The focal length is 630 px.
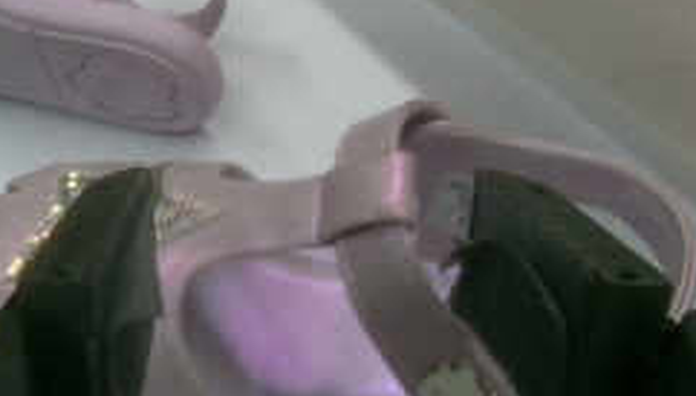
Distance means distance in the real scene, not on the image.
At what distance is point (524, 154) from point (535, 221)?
0.221ft

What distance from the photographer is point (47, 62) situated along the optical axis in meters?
0.188

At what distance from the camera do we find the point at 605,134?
242 millimetres

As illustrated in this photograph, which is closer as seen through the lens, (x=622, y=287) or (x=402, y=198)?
(x=622, y=287)

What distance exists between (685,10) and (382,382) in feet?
0.736

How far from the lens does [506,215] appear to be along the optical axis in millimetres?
92

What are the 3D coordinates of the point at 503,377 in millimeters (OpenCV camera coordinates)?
(23, 27, 99)

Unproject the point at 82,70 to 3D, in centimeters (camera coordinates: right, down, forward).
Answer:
(-8.5, -4.1, 18.9)

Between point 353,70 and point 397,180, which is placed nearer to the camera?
point 397,180

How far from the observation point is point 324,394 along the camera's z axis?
15.3 centimetres

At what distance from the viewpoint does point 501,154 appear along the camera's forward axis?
151 millimetres

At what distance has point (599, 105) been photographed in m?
0.244

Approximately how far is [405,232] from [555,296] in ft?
0.076

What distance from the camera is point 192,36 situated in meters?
0.183

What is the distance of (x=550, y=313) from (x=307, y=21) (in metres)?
0.213

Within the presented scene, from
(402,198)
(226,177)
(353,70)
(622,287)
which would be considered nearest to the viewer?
(622,287)

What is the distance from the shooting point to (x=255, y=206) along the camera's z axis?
118 mm

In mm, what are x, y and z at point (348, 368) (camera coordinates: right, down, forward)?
(-1, 41, 156)

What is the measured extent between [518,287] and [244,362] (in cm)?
8.3

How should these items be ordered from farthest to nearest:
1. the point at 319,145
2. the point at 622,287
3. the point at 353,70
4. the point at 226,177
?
the point at 353,70 → the point at 319,145 → the point at 226,177 → the point at 622,287

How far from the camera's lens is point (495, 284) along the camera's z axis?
0.298 feet

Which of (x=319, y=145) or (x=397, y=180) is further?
(x=319, y=145)
